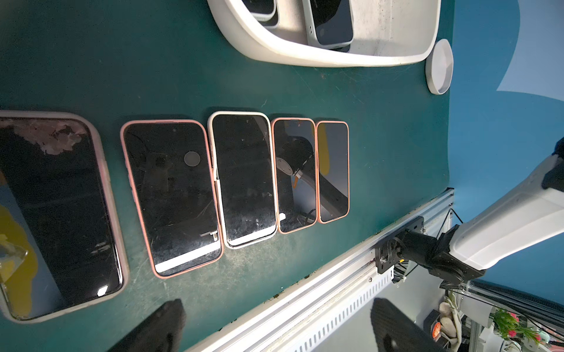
(1) How much distance separates the camera from the pink phone at column 332, row 131?
Solution: approx. 31.1 centimeters
(2) Where is the pink-cased phone at column 138, row 121 relative to my fingertips, in my own frame?
Solution: left by 12.9 centimeters, then up by 5.7 centimeters, then forward by 12.5 centimeters
(3) Which way, up or down in the wrist camera picture, should the jaws move so they point straight at the pink phone at column 332, row 131?
Solution: up
